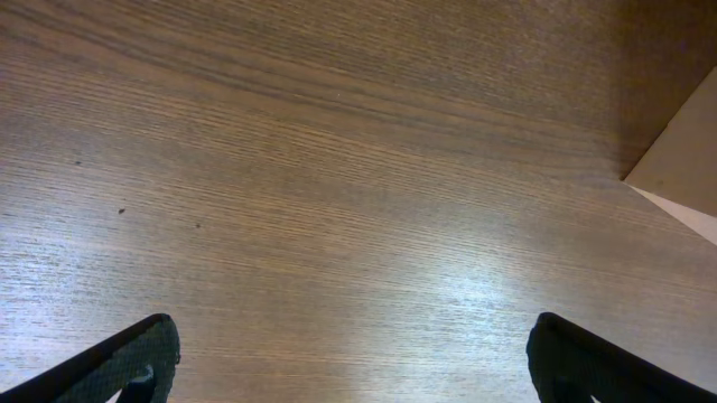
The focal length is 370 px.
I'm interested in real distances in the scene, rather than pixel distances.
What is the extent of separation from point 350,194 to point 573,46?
158 mm

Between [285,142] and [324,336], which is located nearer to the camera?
[285,142]

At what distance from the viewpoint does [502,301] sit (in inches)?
10.88

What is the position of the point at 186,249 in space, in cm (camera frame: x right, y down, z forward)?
(-10.4, 2.8, 21.8)

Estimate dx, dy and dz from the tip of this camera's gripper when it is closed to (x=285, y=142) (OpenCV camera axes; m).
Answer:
(-0.041, -0.067, 0.109)

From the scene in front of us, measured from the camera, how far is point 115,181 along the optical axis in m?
0.20

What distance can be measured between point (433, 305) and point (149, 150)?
0.21 metres

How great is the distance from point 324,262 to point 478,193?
0.11 metres

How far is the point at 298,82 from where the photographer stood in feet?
0.64

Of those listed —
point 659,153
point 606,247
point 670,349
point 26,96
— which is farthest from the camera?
point 670,349

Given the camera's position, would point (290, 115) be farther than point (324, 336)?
No

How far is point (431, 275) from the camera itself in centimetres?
25.6

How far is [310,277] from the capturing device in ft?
0.79

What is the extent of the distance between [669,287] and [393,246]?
9.80 inches

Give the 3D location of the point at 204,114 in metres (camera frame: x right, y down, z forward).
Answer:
(-0.082, -0.047, 0.192)

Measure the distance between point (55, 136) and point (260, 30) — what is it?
0.387 ft

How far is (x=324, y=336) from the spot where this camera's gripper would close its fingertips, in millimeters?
178

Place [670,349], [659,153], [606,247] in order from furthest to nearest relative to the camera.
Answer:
1. [670,349]
2. [606,247]
3. [659,153]

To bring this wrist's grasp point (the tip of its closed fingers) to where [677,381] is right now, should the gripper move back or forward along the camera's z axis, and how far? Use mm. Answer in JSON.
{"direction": "back", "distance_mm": 35}

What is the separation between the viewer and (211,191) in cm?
20.8

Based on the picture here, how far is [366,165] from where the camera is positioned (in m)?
0.22

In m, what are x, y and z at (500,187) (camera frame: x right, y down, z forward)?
(0.093, -0.010, 0.239)

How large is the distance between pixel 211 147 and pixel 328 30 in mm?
89

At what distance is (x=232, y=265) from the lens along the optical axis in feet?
0.74

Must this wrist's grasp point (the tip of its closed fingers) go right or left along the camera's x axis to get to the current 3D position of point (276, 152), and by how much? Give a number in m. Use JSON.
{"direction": "left", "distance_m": 0.046}

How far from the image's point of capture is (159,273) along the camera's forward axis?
0.22 metres
